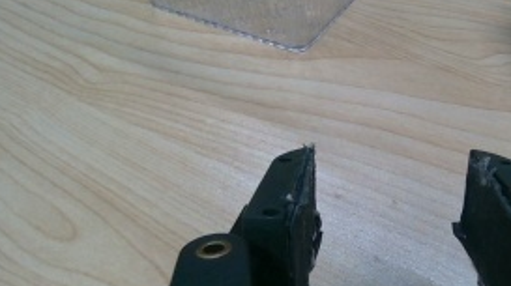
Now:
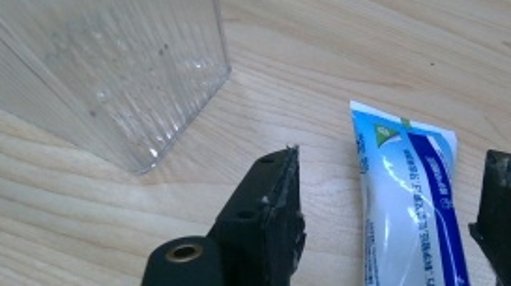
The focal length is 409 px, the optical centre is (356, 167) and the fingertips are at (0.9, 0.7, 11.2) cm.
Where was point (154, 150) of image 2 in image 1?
[309, 34]
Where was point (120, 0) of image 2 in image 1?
out of view
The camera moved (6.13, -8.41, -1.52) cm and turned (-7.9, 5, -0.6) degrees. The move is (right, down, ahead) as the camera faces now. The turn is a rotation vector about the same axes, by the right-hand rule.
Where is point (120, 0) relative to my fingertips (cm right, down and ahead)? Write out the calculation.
In image 1: out of view, so can't triangulate
Depth ≈ 13.5 cm
Right of the camera = (x − centre x) × depth / focal length = (120 − 356) × 13.5 / 409 = -7.8 cm
Down from the camera = (y − centre y) × depth / focal length = (0 − 167) × 13.5 / 409 = -5.5 cm
From the fingertips = (right, down, depth) − fingertips = (-7.8, -5.5, 13.5) − (0.9, 0.7, 11.2) = (-8.7, -6.2, 2.3) cm
Would the fingertips close on that exact spot? no
